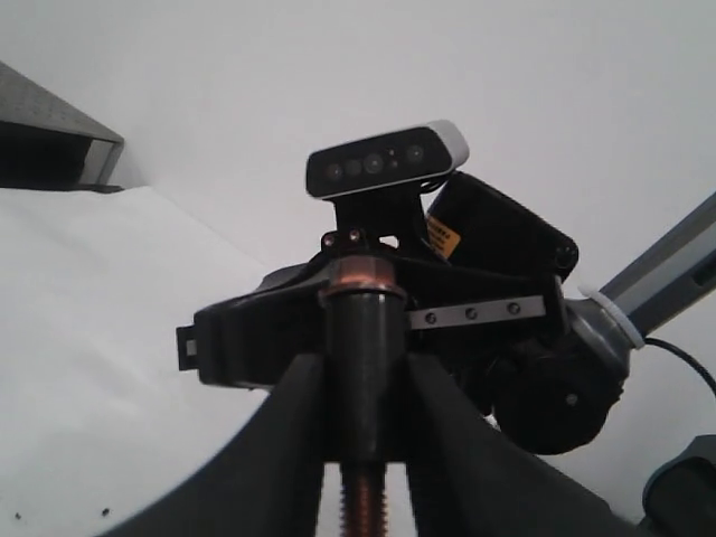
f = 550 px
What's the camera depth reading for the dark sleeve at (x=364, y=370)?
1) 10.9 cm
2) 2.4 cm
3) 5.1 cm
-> 1) 10.9 cm
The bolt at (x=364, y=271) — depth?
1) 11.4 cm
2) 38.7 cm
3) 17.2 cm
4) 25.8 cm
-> 1) 11.4 cm
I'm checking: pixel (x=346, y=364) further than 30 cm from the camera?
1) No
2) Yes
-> 1) No
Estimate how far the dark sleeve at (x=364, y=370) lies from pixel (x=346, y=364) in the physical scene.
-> 0.4 cm
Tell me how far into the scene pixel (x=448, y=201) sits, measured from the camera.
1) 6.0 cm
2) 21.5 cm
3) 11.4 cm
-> 2) 21.5 cm
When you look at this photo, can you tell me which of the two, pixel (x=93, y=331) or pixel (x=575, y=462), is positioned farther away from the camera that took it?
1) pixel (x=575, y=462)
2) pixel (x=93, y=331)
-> 1) pixel (x=575, y=462)
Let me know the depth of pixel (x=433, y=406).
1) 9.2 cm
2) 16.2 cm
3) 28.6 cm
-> 1) 9.2 cm
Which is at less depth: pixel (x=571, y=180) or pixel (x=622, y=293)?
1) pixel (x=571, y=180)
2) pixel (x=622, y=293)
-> 2) pixel (x=622, y=293)
